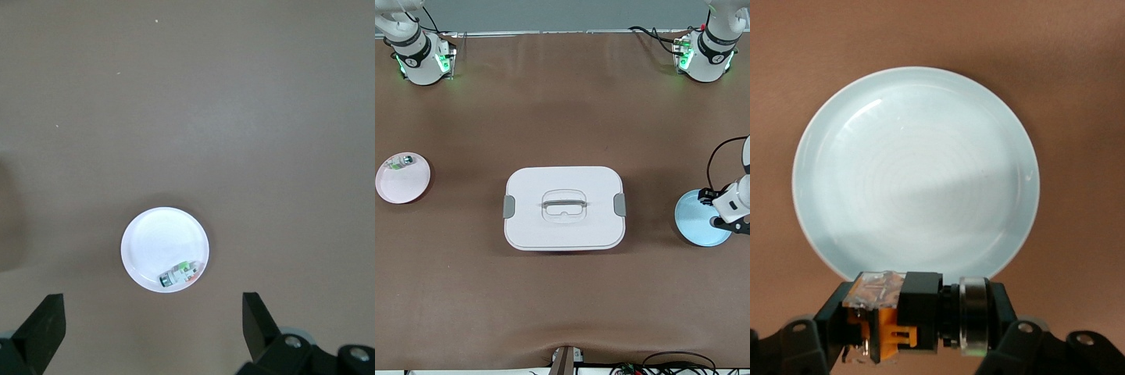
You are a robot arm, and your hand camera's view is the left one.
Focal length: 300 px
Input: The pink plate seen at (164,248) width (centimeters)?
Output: 18.6
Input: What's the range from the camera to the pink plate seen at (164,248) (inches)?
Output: 25.4
